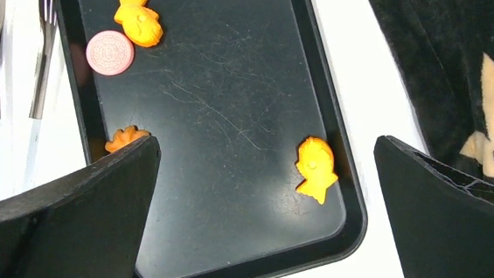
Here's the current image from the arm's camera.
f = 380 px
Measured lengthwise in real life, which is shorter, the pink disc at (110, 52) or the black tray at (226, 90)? pink disc
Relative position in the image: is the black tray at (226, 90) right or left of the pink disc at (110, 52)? right
